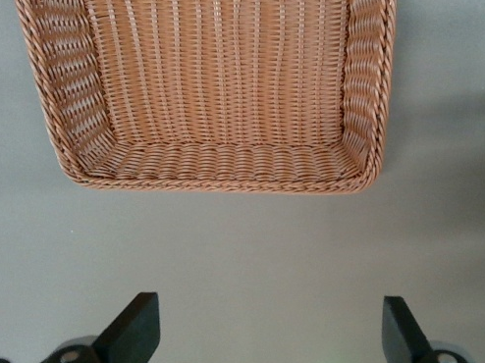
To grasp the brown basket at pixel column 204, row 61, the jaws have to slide left.
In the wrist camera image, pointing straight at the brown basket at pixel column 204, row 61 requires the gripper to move up.
